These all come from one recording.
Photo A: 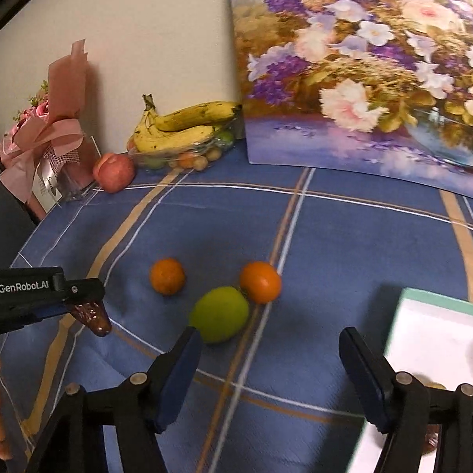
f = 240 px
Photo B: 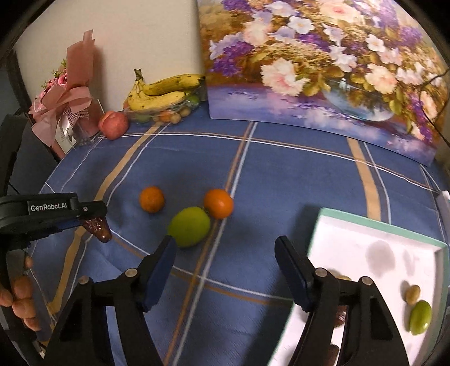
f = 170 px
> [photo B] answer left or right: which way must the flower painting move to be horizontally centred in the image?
left
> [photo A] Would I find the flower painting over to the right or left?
right
